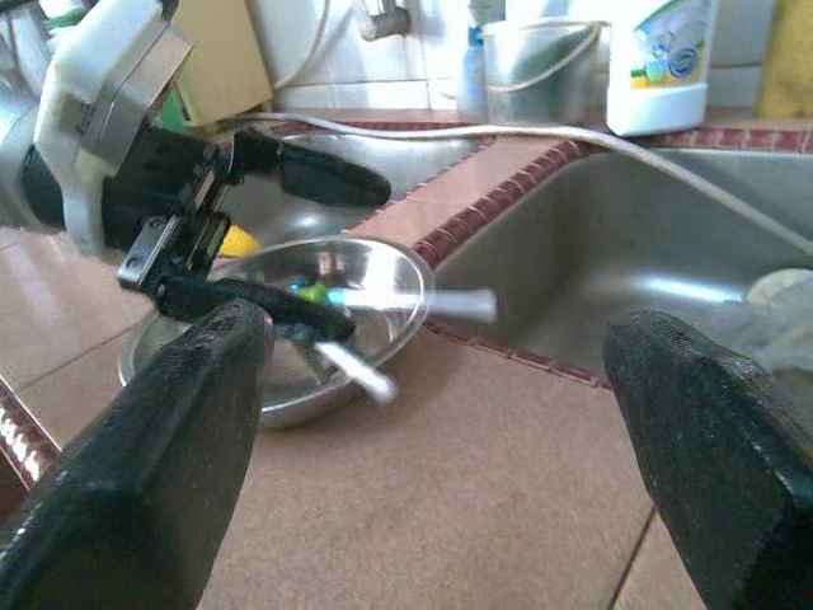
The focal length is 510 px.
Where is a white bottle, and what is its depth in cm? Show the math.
Location: (662, 37)
Endpoints: (610, 63), (707, 70)
Apparent size = sqrt((707 - 610)**2 + (70 - 63)**2) = 97 px
Real size ~ 7.5 cm
Depth = focal length * real size / apparent size = 510 * 7.5 / 97 = 39.4 cm
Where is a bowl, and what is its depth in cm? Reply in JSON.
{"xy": [300, 393], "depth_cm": 21.4}
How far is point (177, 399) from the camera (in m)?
0.065
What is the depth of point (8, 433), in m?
0.256
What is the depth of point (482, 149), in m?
0.499
